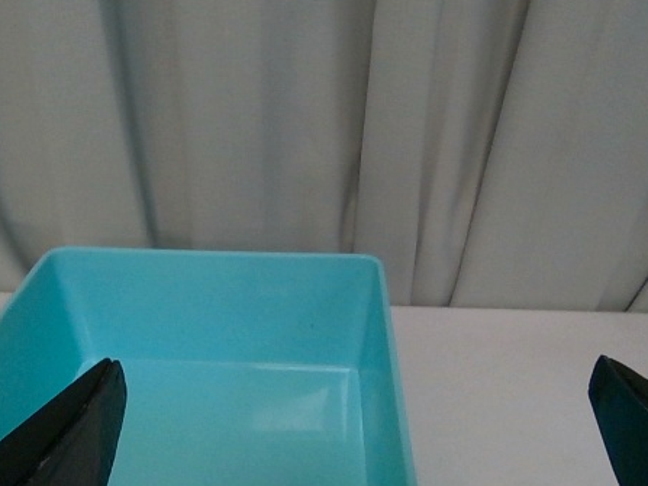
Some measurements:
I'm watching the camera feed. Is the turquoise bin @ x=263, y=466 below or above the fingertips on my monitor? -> In the 2D image, the turquoise bin @ x=263, y=466 is below the fingertips.
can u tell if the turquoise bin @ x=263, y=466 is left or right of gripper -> Left, no doubt.
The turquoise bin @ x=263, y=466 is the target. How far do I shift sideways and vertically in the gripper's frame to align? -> Go 1.2 inches to the left and 9.8 inches down.
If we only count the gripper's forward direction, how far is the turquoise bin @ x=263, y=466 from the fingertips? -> It's 7.0 inches.
